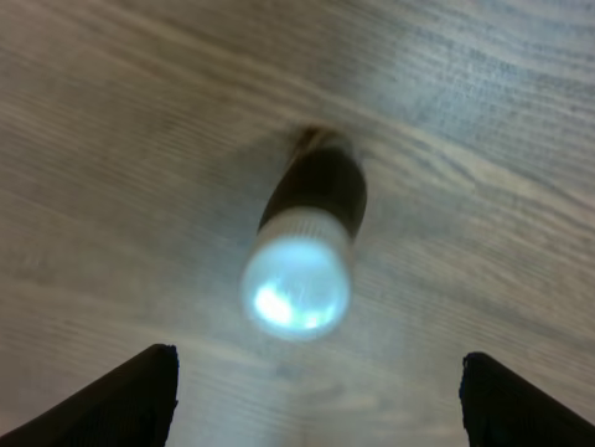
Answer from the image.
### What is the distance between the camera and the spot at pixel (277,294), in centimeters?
10.0cm.

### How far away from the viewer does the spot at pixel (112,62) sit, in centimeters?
19.7cm.

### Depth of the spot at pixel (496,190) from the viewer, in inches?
7.8in.

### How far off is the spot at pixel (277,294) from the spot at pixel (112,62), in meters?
0.160m.

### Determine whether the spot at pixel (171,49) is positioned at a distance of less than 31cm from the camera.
Yes.

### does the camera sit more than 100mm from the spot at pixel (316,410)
Yes.

